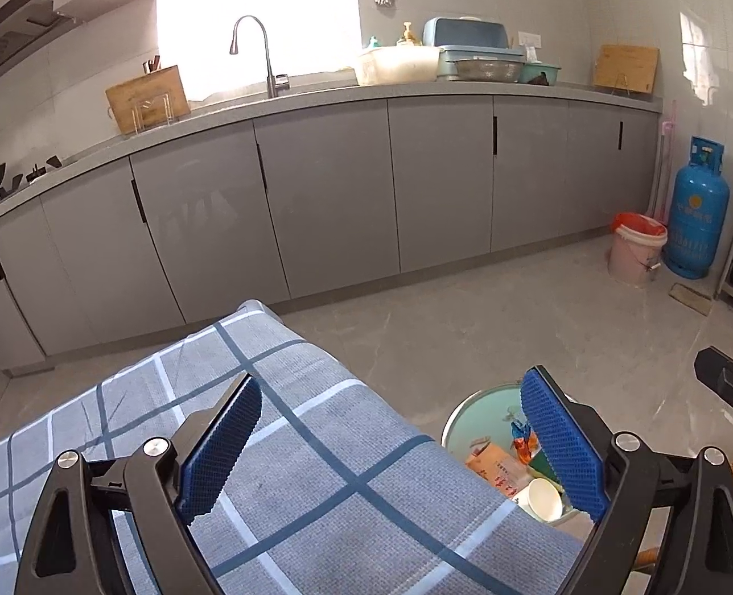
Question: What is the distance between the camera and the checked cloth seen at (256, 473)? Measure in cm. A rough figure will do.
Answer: roughly 29 centimetres

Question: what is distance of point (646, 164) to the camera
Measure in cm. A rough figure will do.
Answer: roughly 139 centimetres

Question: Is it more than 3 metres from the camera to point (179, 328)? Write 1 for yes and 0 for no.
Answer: 0

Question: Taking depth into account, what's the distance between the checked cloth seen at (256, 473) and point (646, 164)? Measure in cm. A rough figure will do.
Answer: roughly 218 centimetres

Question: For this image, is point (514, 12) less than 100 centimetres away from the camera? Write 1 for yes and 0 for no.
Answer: 0

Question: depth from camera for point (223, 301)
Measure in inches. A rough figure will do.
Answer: roughly 47 inches

